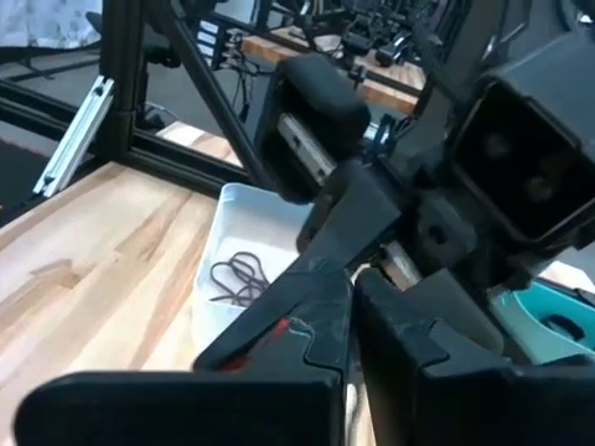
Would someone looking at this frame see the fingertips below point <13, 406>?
no
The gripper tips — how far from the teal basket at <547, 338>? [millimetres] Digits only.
362
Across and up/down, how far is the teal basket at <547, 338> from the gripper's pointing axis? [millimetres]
209 right, 190 down
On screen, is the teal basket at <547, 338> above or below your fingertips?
below
